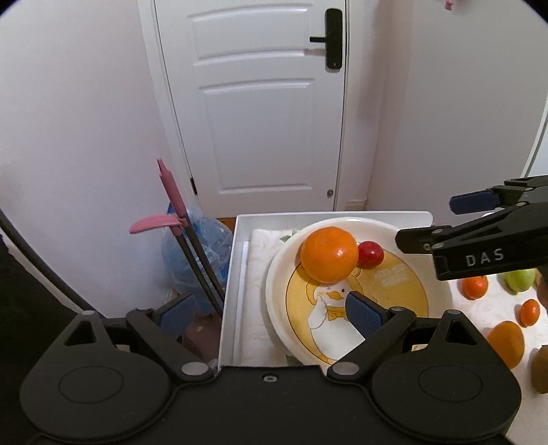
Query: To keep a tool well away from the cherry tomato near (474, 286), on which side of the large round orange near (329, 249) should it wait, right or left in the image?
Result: left
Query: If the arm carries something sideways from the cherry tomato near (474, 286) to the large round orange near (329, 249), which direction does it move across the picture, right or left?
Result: left
